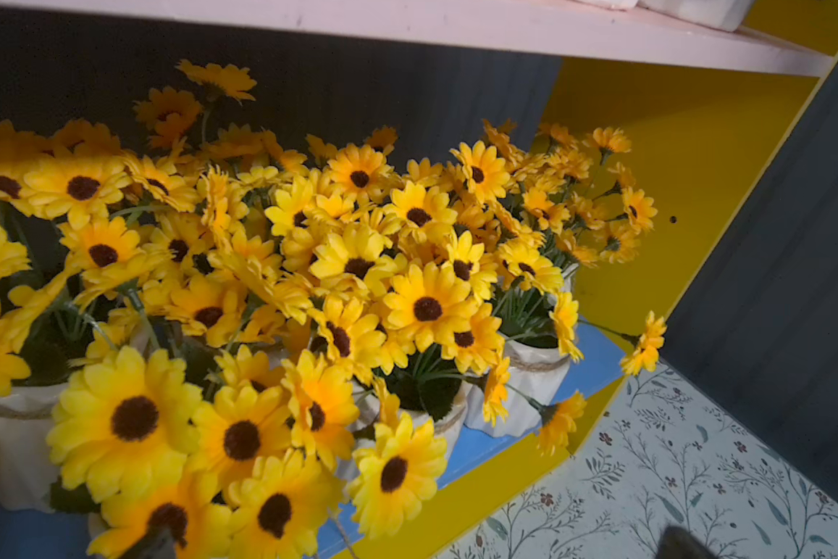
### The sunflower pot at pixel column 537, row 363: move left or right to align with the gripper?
Left.

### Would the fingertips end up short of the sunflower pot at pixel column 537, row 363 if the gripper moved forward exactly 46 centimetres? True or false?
False.

